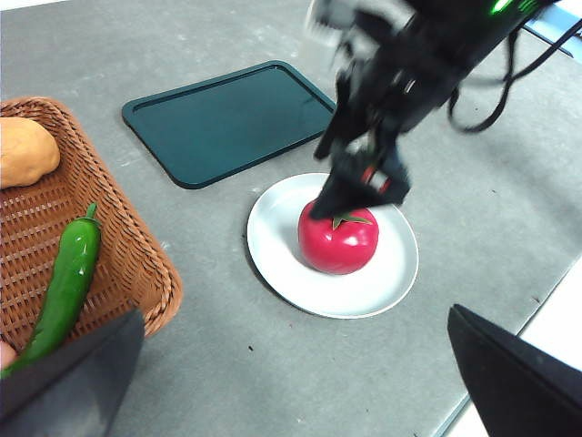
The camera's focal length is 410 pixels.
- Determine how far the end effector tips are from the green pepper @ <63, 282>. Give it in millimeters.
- Roughly 288 mm.
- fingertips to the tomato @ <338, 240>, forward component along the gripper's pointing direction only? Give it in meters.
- 0.250 m in the pointing direction.
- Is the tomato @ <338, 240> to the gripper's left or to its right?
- Right, that's it.
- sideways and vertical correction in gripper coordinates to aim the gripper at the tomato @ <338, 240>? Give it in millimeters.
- The alignment correction needed for the tomato @ <338, 240> in the gripper's frame is 37 mm to the right and 83 mm down.
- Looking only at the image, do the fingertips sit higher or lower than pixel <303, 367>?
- The fingertips are higher in the image.
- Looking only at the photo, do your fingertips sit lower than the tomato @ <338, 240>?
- Yes.
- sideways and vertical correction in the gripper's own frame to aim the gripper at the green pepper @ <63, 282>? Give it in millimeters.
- Move the gripper 192 mm to the left and 96 mm down.
